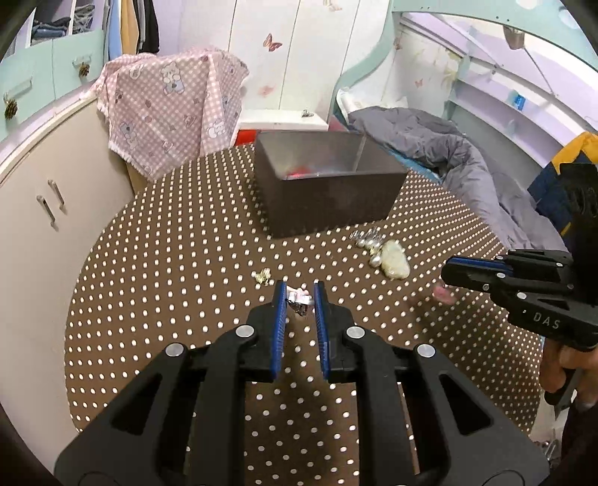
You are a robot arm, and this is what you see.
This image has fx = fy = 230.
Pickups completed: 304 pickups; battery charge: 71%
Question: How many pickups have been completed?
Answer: 304 pickups

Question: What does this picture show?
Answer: Two grippers are working over a dotted table with a dark box and small objects on it, in a bedroom.

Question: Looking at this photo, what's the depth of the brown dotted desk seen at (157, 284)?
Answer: ~160 millimeters

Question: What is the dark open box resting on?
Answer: The brown dotted table

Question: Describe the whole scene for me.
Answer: A gripper with two dark jaws reaches over a brown table covered in white dots, where a dark open box and a few small items sit. A second gripper, held by a hand, is at the right. Behind the table are a bed with grey bedding, pale cupboards and a wall with butterfly decorations.

